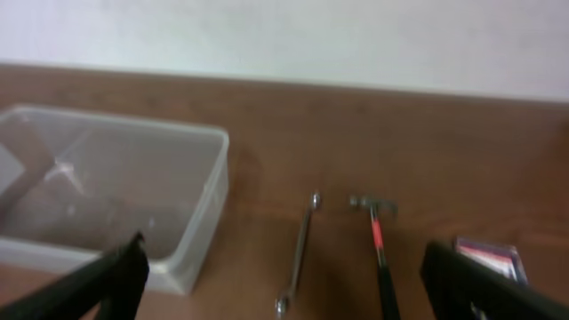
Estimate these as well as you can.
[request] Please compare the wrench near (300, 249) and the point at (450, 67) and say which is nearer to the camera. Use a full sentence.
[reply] From the camera's viewpoint, the closer of the wrench near (300, 249) and the point at (450, 67) is the wrench near (300, 249).
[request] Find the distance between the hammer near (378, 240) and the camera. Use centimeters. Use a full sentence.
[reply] The estimated depth of the hammer near (378, 240) from the camera is 36.6cm.
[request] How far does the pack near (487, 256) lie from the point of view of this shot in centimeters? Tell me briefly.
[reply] The pack near (487, 256) lies at roughly 35.6cm from the camera.
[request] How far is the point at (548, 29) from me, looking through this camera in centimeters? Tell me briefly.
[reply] The depth of the point at (548, 29) is 50.8cm.
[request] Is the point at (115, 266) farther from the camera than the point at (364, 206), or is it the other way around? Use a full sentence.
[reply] Ranking the point at (115, 266) and the point at (364, 206) by depth, the farther comes out as the point at (364, 206).
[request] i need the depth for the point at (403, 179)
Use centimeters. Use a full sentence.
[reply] The z-distance from the camera to the point at (403, 179) is 44.6cm.
